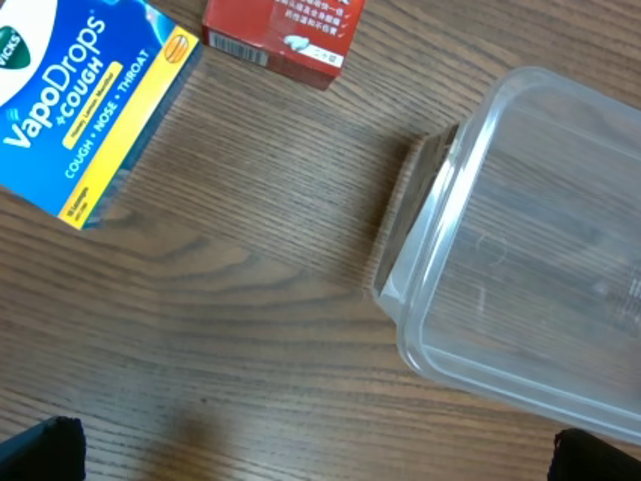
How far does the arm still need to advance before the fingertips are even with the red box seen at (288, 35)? Roughly 7.8in ahead of the tips.
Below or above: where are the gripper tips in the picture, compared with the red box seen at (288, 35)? The gripper tips appear below the red box seen at (288, 35) in the picture.
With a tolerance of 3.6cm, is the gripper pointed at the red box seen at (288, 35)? nope
